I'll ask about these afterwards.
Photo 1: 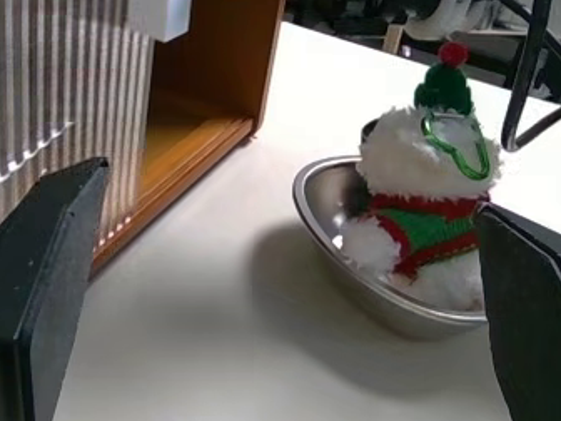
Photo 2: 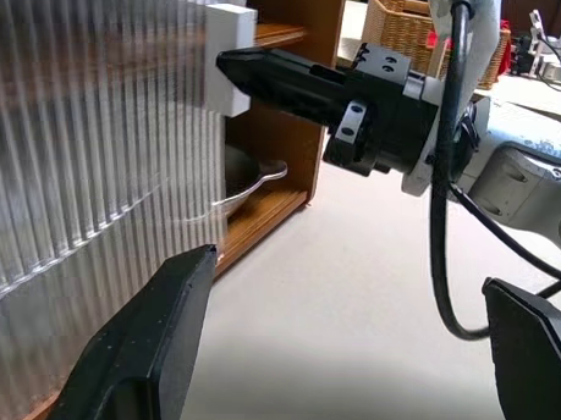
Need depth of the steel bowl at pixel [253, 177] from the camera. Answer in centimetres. 41.3cm.
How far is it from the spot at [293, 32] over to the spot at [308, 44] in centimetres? 2.6cm.
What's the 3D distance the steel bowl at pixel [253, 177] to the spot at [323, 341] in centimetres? 15.8cm.
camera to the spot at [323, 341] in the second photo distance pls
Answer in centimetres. 31.7cm.
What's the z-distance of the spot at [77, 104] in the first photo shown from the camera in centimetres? 24.9cm.
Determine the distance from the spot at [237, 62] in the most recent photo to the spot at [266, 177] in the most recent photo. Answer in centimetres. 17.2cm.
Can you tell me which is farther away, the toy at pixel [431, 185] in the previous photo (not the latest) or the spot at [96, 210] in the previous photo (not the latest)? The toy at pixel [431, 185] in the previous photo (not the latest).
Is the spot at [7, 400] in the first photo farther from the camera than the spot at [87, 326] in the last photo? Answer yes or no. No.
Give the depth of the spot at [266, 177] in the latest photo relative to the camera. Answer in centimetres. 41.0cm.
